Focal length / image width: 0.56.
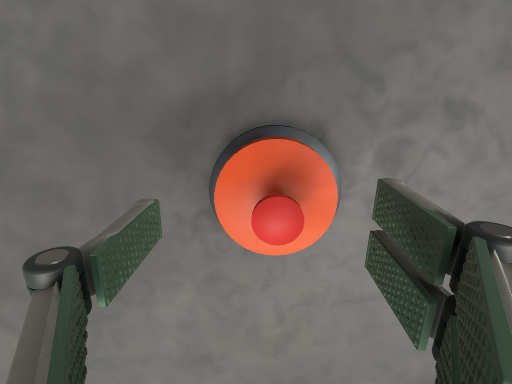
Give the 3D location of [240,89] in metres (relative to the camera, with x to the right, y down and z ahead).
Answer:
(-0.013, -0.084, 0.242)

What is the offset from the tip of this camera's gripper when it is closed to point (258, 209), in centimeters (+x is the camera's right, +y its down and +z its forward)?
(-0.4, -1.1, 2.1)

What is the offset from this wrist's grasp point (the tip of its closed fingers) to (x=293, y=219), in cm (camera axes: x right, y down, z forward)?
(1.9, -0.4, 1.9)

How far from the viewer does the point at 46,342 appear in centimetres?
7.8

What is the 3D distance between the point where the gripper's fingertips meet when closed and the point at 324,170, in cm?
8.2

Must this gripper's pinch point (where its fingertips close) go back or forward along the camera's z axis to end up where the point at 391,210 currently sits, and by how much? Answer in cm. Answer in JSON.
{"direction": "back", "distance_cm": 1.9}

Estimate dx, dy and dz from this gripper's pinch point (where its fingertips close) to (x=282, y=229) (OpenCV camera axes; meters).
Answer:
(0.012, 0.002, 0.020)

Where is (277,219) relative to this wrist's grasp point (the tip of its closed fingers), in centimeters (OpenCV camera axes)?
(0.9, -0.4, 1.8)

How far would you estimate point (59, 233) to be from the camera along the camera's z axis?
28.7 centimetres

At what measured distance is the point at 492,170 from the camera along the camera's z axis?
257 mm

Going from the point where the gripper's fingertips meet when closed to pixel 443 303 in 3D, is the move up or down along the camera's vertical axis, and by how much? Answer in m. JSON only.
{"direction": "down", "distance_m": 0.026}

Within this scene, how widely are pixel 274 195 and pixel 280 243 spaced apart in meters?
0.034

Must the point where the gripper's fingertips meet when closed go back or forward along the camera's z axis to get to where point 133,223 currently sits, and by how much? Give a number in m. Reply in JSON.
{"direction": "back", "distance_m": 0.024}

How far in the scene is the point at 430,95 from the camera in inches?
9.41

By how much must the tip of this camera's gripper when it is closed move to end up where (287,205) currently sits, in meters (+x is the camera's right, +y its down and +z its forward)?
(0.015, -0.013, 0.018)

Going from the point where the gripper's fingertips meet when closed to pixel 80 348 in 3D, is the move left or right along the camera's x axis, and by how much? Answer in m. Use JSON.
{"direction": "left", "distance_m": 0.061}

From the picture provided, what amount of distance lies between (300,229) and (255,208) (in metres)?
0.034

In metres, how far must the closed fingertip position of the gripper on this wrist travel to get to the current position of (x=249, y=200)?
0.059

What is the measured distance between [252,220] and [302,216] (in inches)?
1.32

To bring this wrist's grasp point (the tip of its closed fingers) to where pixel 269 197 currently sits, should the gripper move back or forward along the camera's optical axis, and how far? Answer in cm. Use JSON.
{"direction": "forward", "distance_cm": 2.0}
